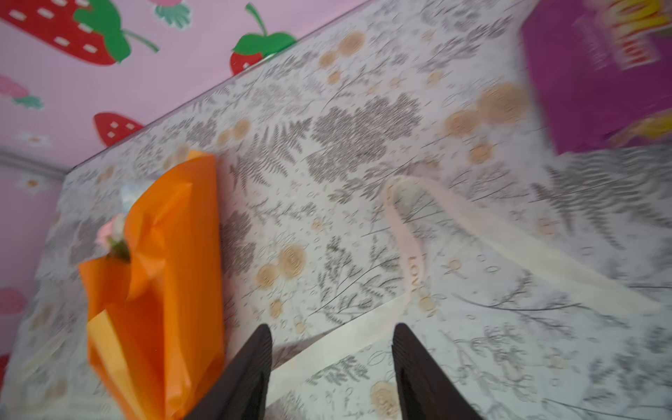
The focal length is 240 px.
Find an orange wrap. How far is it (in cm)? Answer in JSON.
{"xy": [173, 368], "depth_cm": 22.5}
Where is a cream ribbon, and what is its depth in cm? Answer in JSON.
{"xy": [591, 289], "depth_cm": 17.9}
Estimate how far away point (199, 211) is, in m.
0.29
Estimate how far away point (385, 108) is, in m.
0.30
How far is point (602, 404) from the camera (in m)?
0.16
